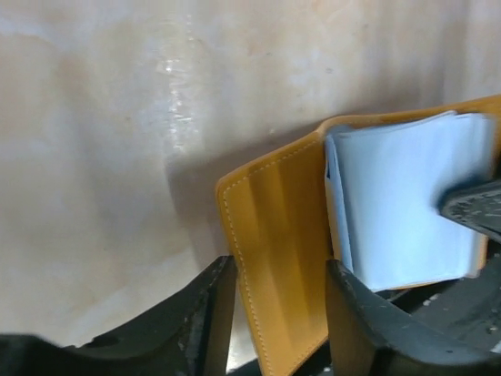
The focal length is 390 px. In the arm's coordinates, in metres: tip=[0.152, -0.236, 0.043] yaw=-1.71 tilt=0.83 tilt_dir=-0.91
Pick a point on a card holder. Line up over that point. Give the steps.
Card holder: pixel (272, 199)
Where the gripper would land: (262, 261)
Error right in the picture ≈ 0.007 m
Error up in the picture ≈ 0.024 m
Picture right, in the arm's axes = (cos(yaw), sin(yaw)) = (cos(-1.71), sin(-1.71)) = (-0.139, -0.990)
Picture up, in the arm's axes = (-sin(yaw), cos(yaw)) = (0.990, -0.139)
Move = error right · picture right + error up · picture up = 0.007 · (-0.139, -0.990) + 0.024 · (0.990, -0.139) = (0.023, -0.010) m
Target = tip + move = (0.152, -0.236) + (0.023, -0.010) = (0.175, -0.246) m
Length of the move = √(0.023² + (-0.010)²) = 0.025 m
Lined up to begin with (within 0.02 m)? 0.025 ≥ 0.02, so no
